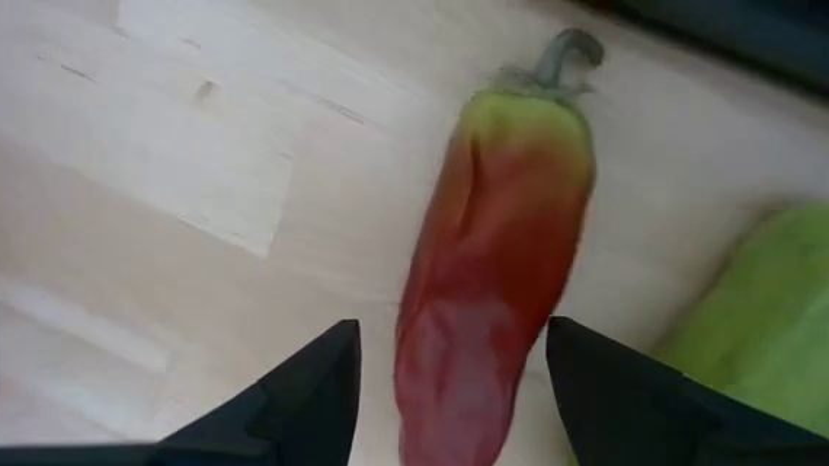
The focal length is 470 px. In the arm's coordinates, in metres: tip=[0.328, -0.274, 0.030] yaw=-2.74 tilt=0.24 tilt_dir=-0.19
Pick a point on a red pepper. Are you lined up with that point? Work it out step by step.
Red pepper: at (490, 262)
Spot straight below the gripper: (457, 338)
Gap right in the image ≈ 0.007 m
Gap up in the image ≈ 0.019 m
Image right, in the arm's axes = (cos(yaw), sin(yaw)) = (cos(-2.74), sin(-2.74)) = (-0.920, -0.391)
Image up, in the arm's axes = (-sin(yaw), cos(yaw)) = (0.391, -0.920)
Move = gap right × image right + gap up × image up = 0.007 × (-0.920, -0.391) + 0.019 × (0.391, -0.920) = (0.001, -0.020) m
New position = tip + move = (0.328, -0.274) + (0.001, -0.020) = (0.329, -0.294) m
Length of the move = √(0.001² + (-0.020)²) = 0.02002 m
Lined up (within 0.02 m)? 0.02002 ≥ 0.02, so no
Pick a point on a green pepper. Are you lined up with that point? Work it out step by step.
Green pepper: at (759, 335)
Spot straight below the gripper: (457, 338)
Gap right in the image ≈ 0.067 m
Gap up in the image ≈ 0.004 m
Image right, in the arm's axes = (cos(yaw), sin(yaw)) = (cos(-2.74), sin(-2.74)) = (-0.920, -0.391)
Image up, in the arm's axes = (-sin(yaw), cos(yaw)) = (0.391, -0.920)
Move = gap right × image right + gap up × image up = 0.067 × (-0.920, -0.391) + 0.004 × (0.391, -0.920) = (-0.060, -0.030) m
New position = tip + move = (0.328, -0.274) + (-0.060, -0.030) = (0.268, -0.304) m
Length of the move = √((-0.060)² + (-0.030)²) = 0.067 m
Lined up (within 0.02 m)? 0.067 ≥ 0.02, so no
